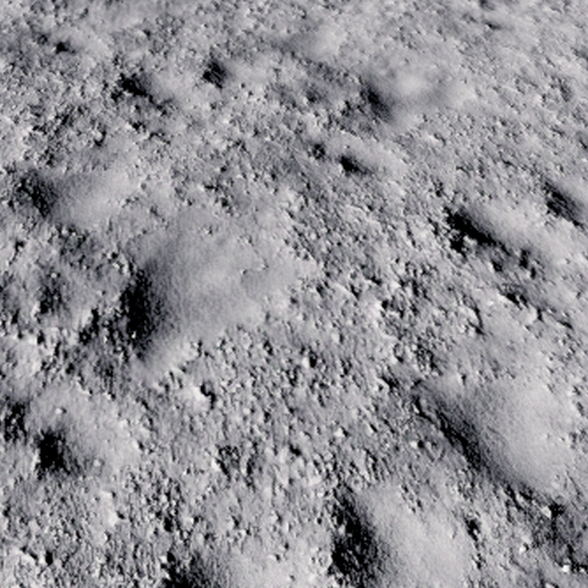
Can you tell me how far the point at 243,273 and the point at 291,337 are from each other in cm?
77

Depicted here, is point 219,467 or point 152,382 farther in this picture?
point 152,382

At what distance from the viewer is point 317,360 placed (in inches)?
169

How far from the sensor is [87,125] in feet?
20.0

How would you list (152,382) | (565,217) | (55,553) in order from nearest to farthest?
(55,553), (152,382), (565,217)

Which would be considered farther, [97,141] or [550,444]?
[97,141]

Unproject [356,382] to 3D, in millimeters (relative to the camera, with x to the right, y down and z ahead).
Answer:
(439, 676, 4207)

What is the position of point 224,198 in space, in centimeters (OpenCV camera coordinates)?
(-70, -88, 550)

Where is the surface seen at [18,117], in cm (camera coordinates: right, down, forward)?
(-302, -191, 608)

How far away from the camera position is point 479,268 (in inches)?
206

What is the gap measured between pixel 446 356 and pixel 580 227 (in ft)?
7.14

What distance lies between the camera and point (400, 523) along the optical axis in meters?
3.50

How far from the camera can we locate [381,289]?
194 inches

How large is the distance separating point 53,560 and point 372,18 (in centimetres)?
816

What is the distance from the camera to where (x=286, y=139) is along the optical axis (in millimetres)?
6323

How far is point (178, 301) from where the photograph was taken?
449 cm

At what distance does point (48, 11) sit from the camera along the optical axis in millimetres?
8014

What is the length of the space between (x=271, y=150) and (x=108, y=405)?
3.45 meters

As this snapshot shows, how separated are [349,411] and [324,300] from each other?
1073mm

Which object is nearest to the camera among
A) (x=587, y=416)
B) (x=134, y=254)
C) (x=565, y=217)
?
(x=587, y=416)

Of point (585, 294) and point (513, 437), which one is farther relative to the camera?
point (585, 294)

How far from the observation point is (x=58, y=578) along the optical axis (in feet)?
9.59

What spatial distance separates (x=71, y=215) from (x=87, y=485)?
267 centimetres
